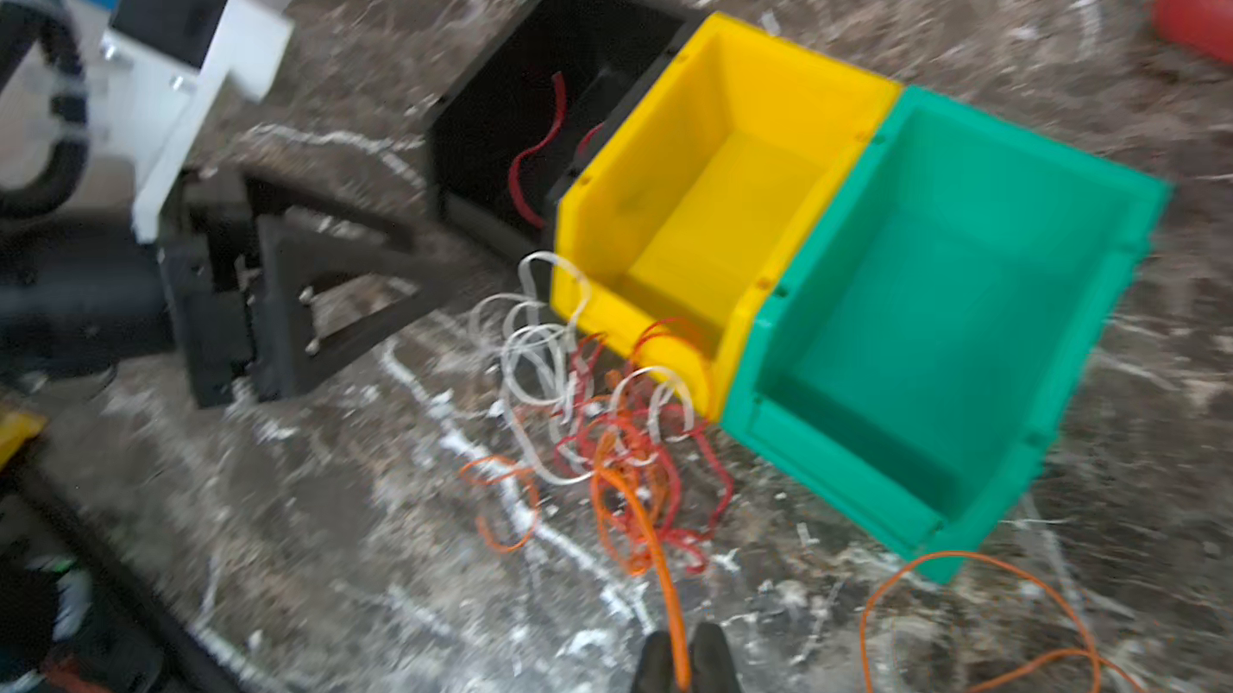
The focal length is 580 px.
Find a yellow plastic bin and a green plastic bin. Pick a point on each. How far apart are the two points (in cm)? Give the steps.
Yellow plastic bin: at (695, 205), depth ~ 37.8 cm
Green plastic bin: at (931, 320), depth ~ 31.9 cm
Gap in the image plane ~ 14.6 cm
Depth gap = 37.8 - 31.9 = 5.9 cm
Distance = sqrt(gap in the image plane**2 + depth gap**2) = sqrt(14.6**2 + 5.9**2) = 15.7 cm
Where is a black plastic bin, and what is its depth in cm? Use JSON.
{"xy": [592, 33], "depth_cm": 41.3}
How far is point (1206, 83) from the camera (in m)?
0.343
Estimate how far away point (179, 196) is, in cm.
22.6
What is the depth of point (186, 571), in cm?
36.1
